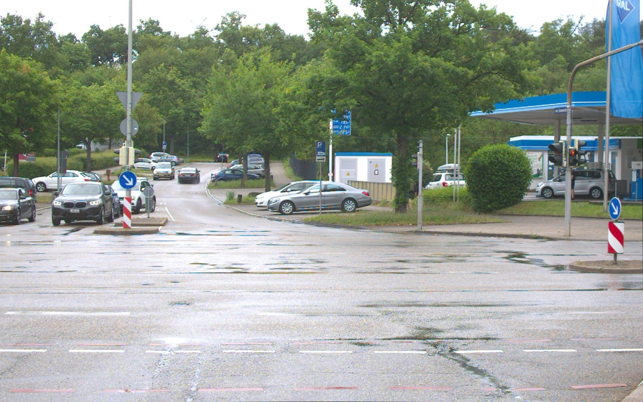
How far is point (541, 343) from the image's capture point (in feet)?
38.0

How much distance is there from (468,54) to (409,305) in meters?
30.2

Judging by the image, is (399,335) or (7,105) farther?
(7,105)

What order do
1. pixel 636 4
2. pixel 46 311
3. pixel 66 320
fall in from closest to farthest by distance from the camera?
pixel 66 320, pixel 46 311, pixel 636 4

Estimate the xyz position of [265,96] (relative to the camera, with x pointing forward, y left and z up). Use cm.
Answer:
(6678, 317, 581)

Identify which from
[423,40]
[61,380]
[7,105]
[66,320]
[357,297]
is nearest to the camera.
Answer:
[61,380]

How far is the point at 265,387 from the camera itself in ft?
28.8

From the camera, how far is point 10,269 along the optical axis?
20508 mm

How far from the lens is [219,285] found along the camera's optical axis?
17.7 meters

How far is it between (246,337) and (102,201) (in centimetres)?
3130

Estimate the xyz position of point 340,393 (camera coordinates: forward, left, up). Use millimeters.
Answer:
(8479, -158, -1439)

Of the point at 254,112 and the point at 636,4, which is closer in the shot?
the point at 636,4

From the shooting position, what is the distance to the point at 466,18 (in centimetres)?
4388

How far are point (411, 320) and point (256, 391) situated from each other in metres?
4.90

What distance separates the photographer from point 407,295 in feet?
53.6

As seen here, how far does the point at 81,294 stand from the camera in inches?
629

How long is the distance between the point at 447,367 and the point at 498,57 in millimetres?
33916

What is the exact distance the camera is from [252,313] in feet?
45.3

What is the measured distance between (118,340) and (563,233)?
26.6m

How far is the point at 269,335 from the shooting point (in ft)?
39.2

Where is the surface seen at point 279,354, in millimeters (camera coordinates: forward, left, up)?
(10599, 365, -1447)

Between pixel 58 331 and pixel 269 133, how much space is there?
5601 centimetres

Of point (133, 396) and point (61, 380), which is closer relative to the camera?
point (133, 396)
